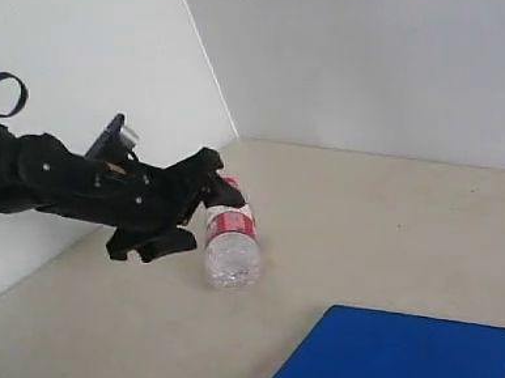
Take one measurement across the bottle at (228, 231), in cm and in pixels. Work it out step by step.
Physical size ≈ 5.3 cm
Edge pixels: (207, 232), (255, 231)
Size in pixels = √((255 − 207)² + (232 − 231)²) = 48 px
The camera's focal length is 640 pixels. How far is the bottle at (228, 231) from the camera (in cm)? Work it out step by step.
Distance from the camera = focal length × physical size / size in pixels = 640 × 5.3 / 48 = 70.7 cm
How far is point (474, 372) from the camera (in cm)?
50.6
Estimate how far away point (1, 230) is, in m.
0.908
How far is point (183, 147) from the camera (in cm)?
107.5
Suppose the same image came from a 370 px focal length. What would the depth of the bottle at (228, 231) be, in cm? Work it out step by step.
Distance from the camera = focal length × physical size / size in pixels = 370 × 5.3 / 48 = 40.9 cm
